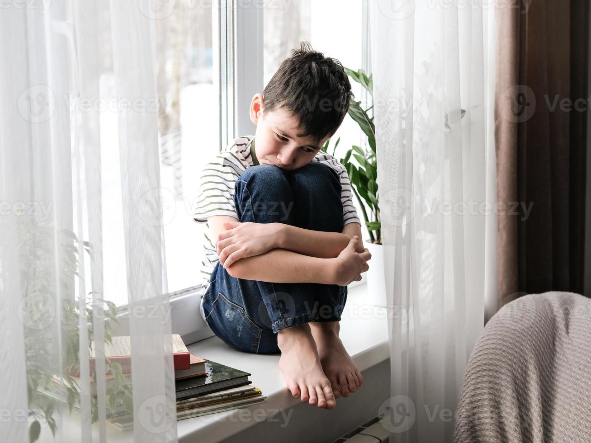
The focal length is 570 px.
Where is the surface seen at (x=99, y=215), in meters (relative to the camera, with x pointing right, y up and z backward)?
(-0.25, 0.01, -0.75)

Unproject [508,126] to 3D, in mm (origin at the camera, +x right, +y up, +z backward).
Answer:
(601, 269, -1610)

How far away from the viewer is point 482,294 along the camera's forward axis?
1.48 meters

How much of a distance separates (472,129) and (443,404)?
67 cm

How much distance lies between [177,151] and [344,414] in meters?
0.71

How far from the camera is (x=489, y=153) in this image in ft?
5.40

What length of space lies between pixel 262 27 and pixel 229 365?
81 centimetres

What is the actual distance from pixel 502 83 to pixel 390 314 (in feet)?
2.58

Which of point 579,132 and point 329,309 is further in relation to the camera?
point 579,132

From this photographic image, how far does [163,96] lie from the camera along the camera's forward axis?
1.00 meters

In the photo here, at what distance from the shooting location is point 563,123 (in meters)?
1.90

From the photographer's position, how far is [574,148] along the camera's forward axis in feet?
6.58

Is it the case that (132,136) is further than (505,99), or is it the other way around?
(505,99)

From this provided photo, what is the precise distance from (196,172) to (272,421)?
0.57 m

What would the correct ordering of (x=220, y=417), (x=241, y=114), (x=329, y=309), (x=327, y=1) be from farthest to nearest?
1. (x=327, y=1)
2. (x=241, y=114)
3. (x=329, y=309)
4. (x=220, y=417)

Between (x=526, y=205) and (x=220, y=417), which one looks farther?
(x=526, y=205)

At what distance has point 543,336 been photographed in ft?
3.82

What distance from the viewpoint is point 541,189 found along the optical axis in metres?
1.80

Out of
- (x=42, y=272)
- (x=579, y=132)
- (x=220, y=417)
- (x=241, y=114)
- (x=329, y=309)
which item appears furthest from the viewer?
(x=579, y=132)

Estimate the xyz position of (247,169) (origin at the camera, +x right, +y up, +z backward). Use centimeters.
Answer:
(-9, 10, -113)

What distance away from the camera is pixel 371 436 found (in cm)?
128

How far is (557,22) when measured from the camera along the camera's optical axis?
71.6 inches

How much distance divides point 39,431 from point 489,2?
58.5 inches
